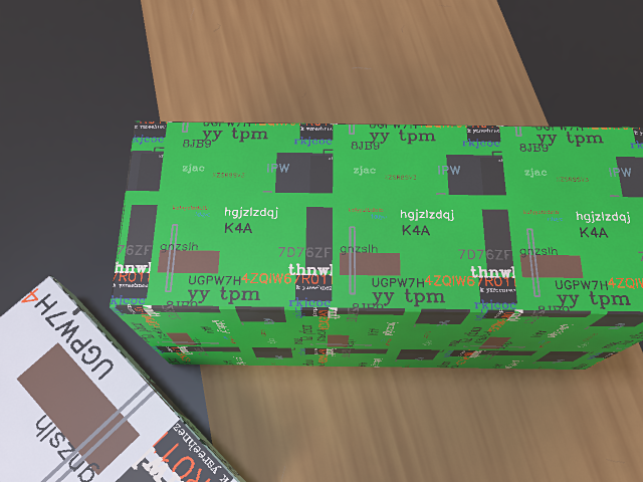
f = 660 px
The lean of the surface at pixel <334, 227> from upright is 90°.
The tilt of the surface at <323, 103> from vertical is 90°.
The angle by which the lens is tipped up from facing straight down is 22°.
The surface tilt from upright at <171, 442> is 90°.
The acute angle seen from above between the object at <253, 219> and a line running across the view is 1°.
